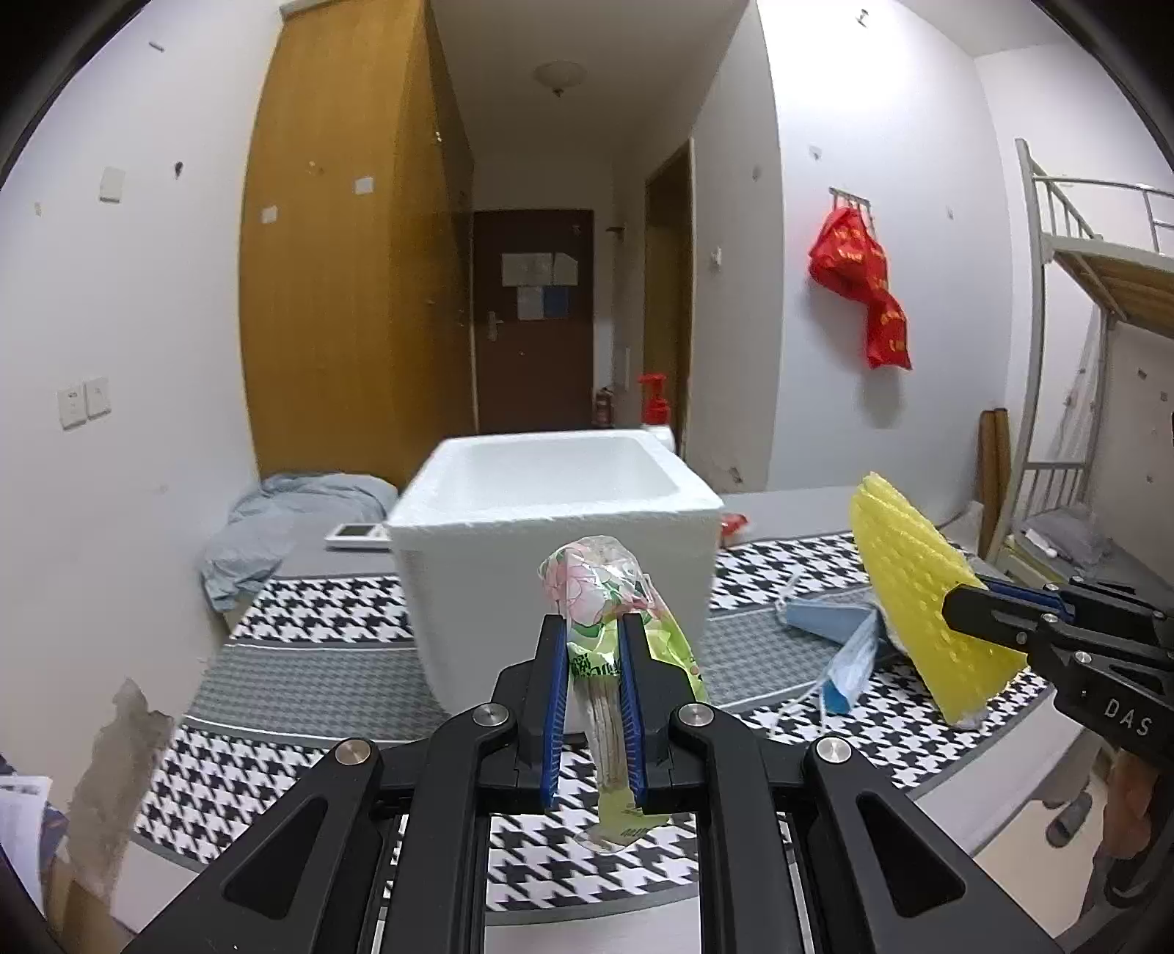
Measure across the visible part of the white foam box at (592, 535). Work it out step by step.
True size ≈ 17.2 cm
Endpoints: (405, 589), (720, 500)
Size in pixels = √((720 - 405)² + (589 - 500)²) = 327 px
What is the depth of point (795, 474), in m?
1.552
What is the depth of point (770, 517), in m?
0.606
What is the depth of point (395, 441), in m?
1.389
